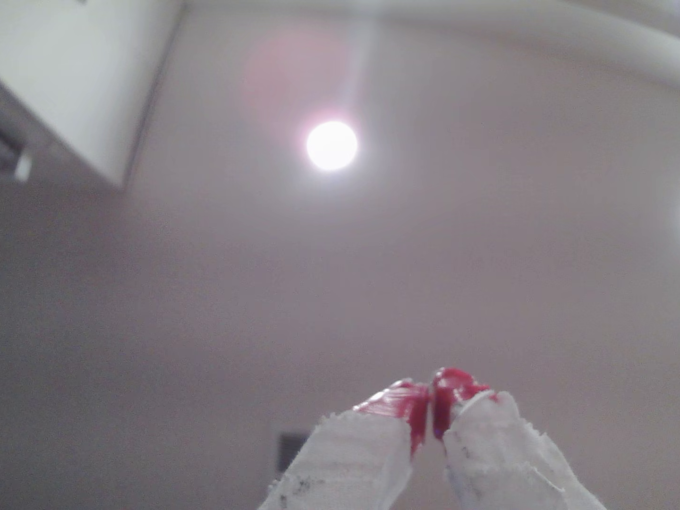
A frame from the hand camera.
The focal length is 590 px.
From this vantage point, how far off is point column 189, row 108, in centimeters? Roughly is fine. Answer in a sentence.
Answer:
Point column 189, row 108 lies at roughly 124 cm from the camera.
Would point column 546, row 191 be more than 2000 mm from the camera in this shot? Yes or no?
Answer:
no
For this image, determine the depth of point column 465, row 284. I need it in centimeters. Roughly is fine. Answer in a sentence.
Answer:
The depth of point column 465, row 284 is 119 cm.
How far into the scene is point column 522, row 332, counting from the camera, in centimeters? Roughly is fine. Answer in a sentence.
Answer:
From the viewpoint of this photo, point column 522, row 332 is 118 cm away.
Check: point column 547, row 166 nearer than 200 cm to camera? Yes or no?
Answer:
yes
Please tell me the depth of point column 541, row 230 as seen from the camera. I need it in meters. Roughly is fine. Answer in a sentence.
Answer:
From the lens, point column 541, row 230 is about 1.22 m away.
